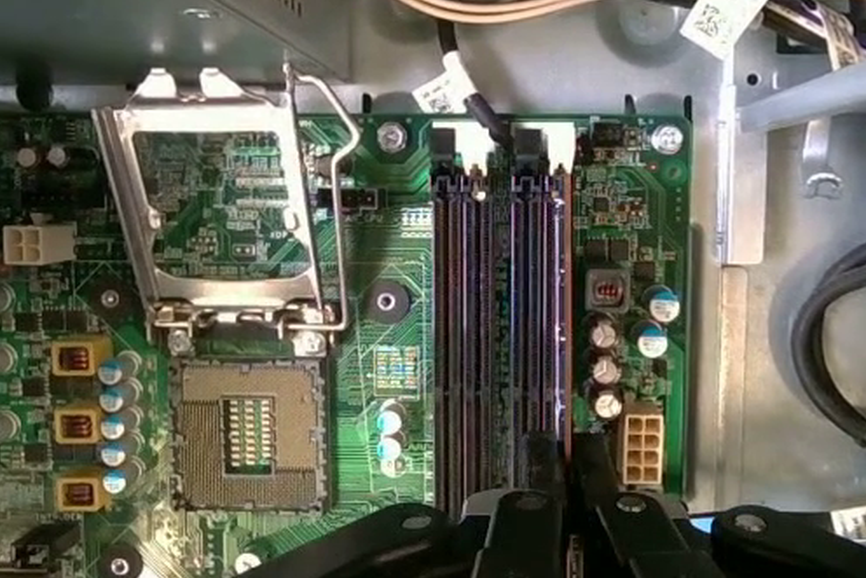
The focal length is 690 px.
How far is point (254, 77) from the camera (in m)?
0.157
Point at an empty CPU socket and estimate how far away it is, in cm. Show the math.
Pixel: (245, 426)
Edge pixels: (178, 435), (323, 435)
Size in the image = 323 - 178 = 145 px
Actual size ≈ 3.9 cm
Distance from the camera = focal length · actual size / size in the image = 690 · 3.9 / 145 = 18.6 cm
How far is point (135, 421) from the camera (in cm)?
18.4
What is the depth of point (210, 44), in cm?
13.4
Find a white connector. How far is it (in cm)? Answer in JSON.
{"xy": [643, 440], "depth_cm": 17.7}
